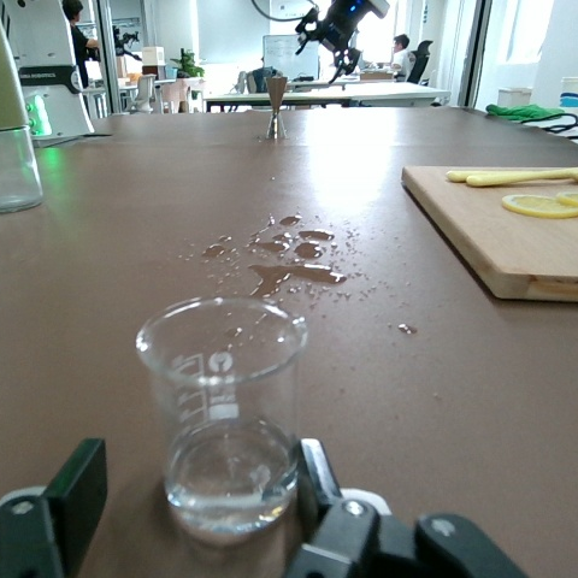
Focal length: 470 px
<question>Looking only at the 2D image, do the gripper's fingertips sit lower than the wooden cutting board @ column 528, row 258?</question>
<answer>yes</answer>
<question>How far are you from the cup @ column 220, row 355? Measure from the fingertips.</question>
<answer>71 mm</answer>
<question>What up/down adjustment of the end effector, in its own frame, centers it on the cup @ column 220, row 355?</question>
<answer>20 mm up</answer>
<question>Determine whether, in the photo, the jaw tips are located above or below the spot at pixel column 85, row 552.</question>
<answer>above</answer>
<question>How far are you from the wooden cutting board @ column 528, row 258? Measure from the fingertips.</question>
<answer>239 mm</answer>
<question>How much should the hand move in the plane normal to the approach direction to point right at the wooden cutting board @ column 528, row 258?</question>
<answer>192 mm right, then 66 mm up</answer>
